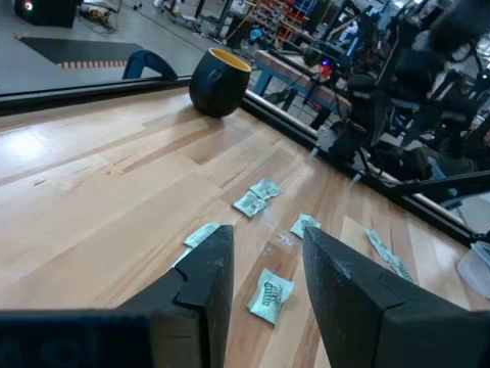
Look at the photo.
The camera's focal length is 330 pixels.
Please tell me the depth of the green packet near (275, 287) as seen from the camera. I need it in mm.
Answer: 332
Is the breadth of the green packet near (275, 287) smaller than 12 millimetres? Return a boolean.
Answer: false
